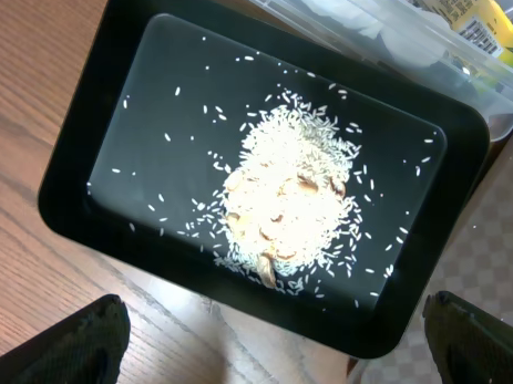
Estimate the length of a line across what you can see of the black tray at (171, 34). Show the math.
Physical size ~ 27.5 cm
Edge pixels: (75, 95), (444, 244)
Size in pixels = sqrt((444 - 75)**2 + (244 - 95)**2) = 398 px
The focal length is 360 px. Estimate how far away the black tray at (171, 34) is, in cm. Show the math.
Distance = focal length * physical size / size in pixels = 360 * 27.5 / 398 = 24.9 cm
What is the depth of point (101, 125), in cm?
27.4
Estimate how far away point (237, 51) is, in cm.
27.4
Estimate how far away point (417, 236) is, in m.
0.274
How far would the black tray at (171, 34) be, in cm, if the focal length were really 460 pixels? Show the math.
Distance = focal length * physical size / size in pixels = 460 * 27.5 / 398 = 31.8 cm
